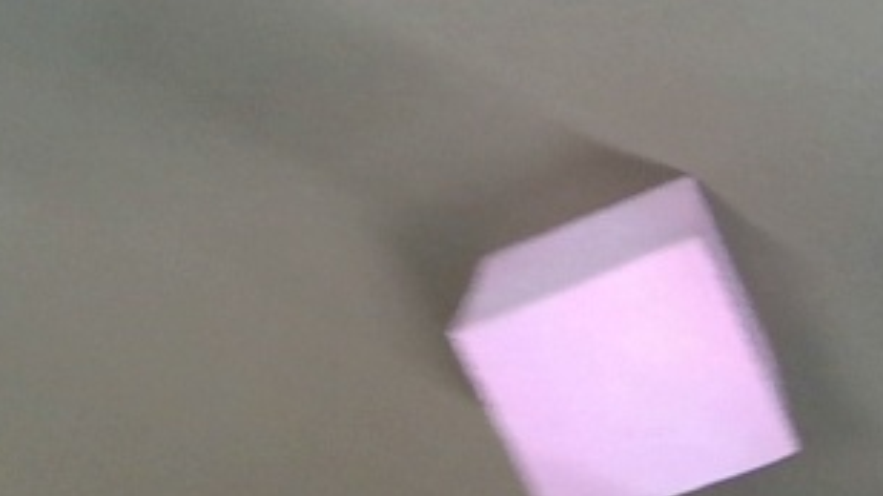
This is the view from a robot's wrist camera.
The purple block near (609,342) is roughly 6.7cm across.
